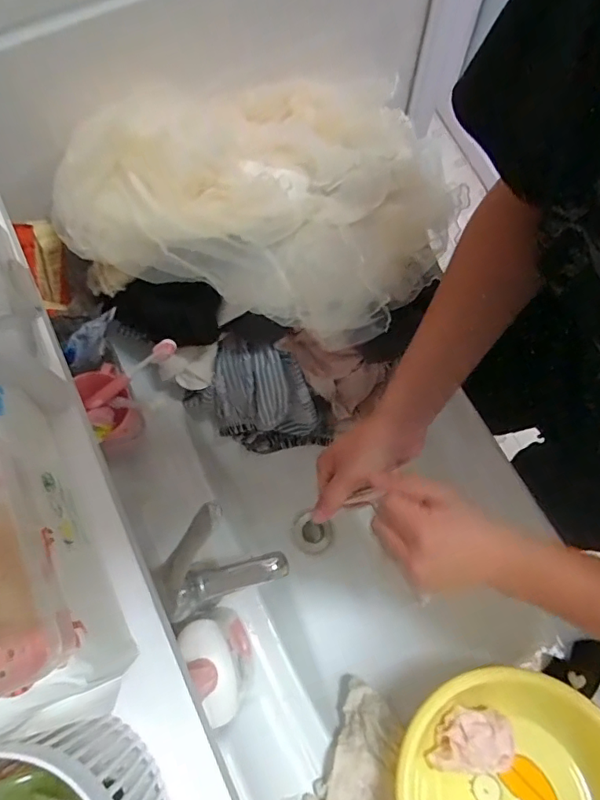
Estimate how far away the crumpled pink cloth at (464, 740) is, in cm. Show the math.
Opposite edges: (425, 754), (515, 754)
Actual span ≈ 9.5 cm
Span in pixels = 515 − 425 = 90 px
Focal length ≈ 500 px
Depth = focal length × actual span / span in pixels = 500 × 9.5 / 90 = 52.8 cm
